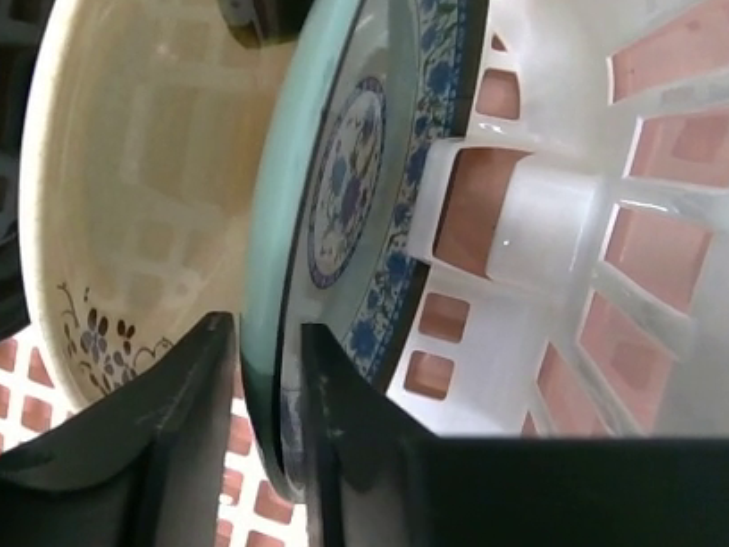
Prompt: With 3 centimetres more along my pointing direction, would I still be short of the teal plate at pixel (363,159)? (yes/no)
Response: yes

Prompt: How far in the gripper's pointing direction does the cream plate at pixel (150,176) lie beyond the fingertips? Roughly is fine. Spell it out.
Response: four centimetres

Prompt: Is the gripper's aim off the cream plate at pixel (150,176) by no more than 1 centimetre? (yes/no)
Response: no

